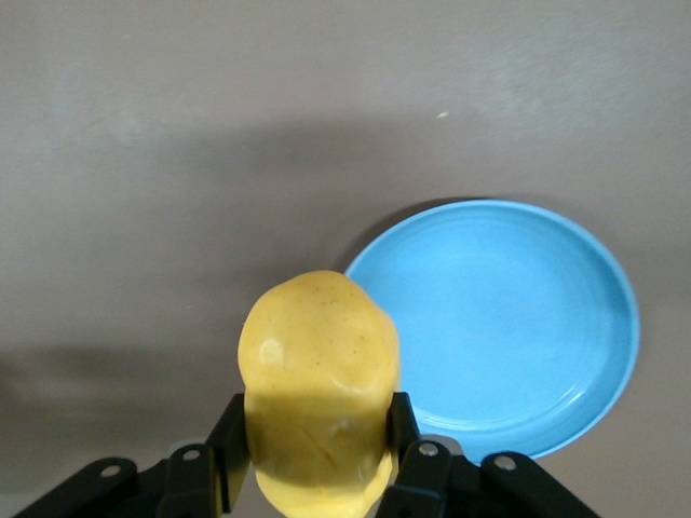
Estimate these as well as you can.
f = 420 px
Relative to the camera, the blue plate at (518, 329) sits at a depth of 29 cm.
